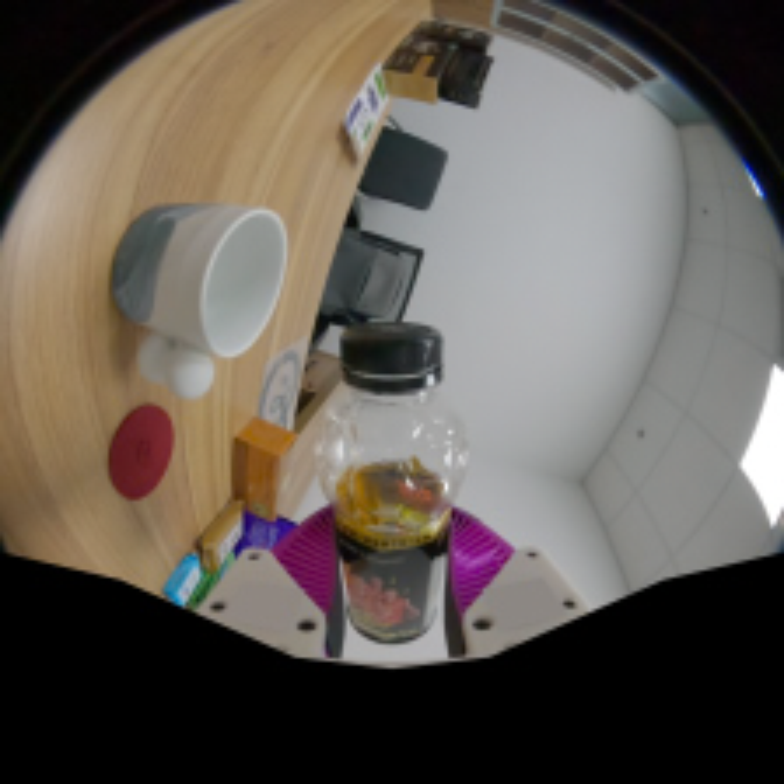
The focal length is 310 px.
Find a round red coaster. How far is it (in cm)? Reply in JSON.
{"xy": [141, 446], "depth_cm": 19.0}
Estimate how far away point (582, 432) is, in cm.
177.5
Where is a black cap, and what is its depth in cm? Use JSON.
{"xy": [393, 355], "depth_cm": 9.1}
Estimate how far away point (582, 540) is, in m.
1.370
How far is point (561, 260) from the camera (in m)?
1.381
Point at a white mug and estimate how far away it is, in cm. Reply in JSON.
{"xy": [204, 274], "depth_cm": 10.9}
